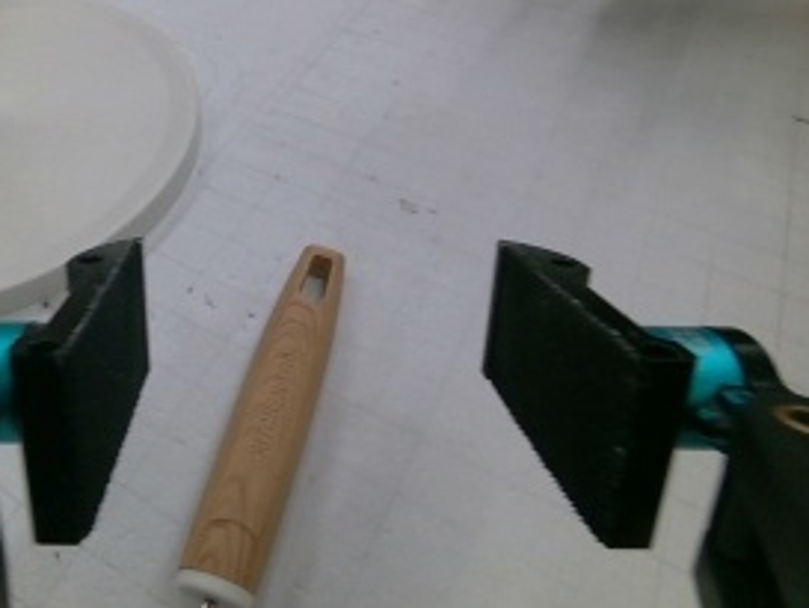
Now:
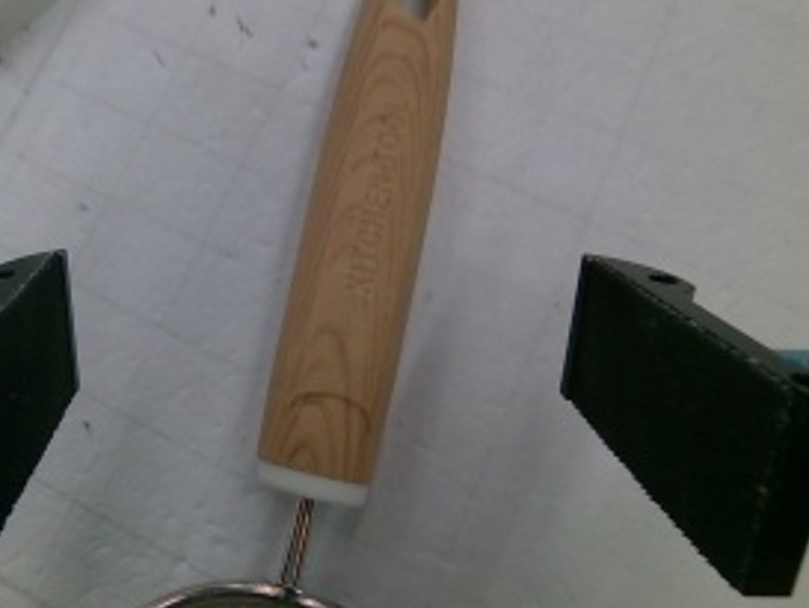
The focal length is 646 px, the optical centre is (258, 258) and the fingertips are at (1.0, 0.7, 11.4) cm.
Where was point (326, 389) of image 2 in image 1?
[230, 517]
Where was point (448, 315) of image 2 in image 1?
[324, 493]
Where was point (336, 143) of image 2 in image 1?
[255, 369]
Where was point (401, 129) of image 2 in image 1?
[294, 362]
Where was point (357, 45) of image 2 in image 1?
[275, 315]
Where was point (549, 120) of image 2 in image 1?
[397, 373]
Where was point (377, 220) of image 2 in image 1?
[275, 414]
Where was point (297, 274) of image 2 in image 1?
[220, 448]
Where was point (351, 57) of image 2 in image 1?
[271, 322]
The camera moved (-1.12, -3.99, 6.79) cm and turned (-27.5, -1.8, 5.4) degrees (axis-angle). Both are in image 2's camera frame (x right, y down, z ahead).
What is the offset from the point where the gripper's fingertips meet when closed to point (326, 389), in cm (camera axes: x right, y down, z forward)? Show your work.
Same point in image 1: (230, 517)
Lens distortion: small
With the camera's turn undone = (230, 517) rotated by (27.5, 1.8, -5.4) degrees = (260, 195)
Shift in y = 195 - 389 = -194 px
Pixels from centre = 195 - 258 = -63 px
Depth = (focal length × move down - pixels from centre × move ahead) / shift = (646 × (-3.99) - (-63) × 6.79) / (-194) = (-2577.54 - (-427.77)) / (-194) = -2149.77 / (-194) = 11.1 cm
Right of the camera = (x - centre x) × depth / focal length = (326 - 258) × 11.1 / 646 = 1.2 cm
Down from the camera = (y - centre y) × depth / focal length = (389 - 258) × 11.1 / 646 = 2.3 cm
Offset = (right, down, depth) - fingertips = (1.2, 2.3, 11.1) - (1.0, 0.7, 11.4) = (0.2, 1.6, -0.3) cm
Between the fingers? maybe
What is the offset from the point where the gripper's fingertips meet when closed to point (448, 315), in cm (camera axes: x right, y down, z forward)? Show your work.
Same point in image 1: (324, 493)
Lens distortion: small
With the camera's turn undone = (324, 493) rotated by (27.5, 1.8, -5.4) degrees = (348, 166)
Shift in y = 166 - 315 = -149 px
Pixels from centre = 166 - 258 = -92 px
Depth = (focal length × move down - pixels from centre × move ahead) / shift = (646 × (-3.99) - (-92) × 6.79) / (-149) = (-2577.54 - (-624.68)) / (-149) = -1952.86 / (-149) = 13.1 cm
Right of the camera = (x - centre x) × depth / focal length = (448 - 258) × 13.1 / 646 = 3.9 cm
Down from the camera = (y - centre y) × depth / focal length = (315 - 258) × 13.1 / 646 = 1.2 cm
Offset = (right, down, depth) - fingertips = (3.9, 1.2, 13.1) - (1.0, 0.7, 11.4) = (2.9, 0.5, 1.7) cm
Between the fingers? no
